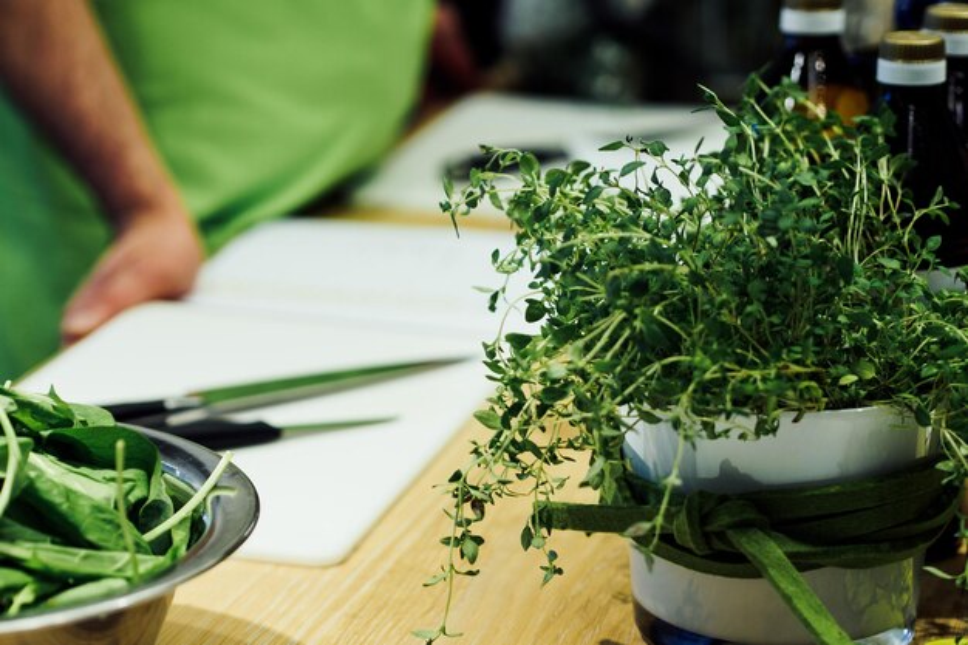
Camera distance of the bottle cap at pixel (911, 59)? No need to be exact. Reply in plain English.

The range from the camera to the bottle cap at pixel (911, 59) is 45 inches.

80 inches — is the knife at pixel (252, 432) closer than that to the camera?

Yes.

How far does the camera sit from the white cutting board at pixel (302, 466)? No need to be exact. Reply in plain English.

Seen from the camera, the white cutting board at pixel (302, 466) lies at a depth of 52 inches.

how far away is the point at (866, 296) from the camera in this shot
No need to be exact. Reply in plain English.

The point at (866, 296) sits 41 inches from the camera.

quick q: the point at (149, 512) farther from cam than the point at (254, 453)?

No.

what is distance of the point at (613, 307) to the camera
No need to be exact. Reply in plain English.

The distance from the camera to the point at (613, 307) is 40 inches.

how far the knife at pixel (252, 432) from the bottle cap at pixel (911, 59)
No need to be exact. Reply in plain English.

The 3D distance between the knife at pixel (252, 432) and the bottle cap at pixel (911, 59) comes to 18 inches.

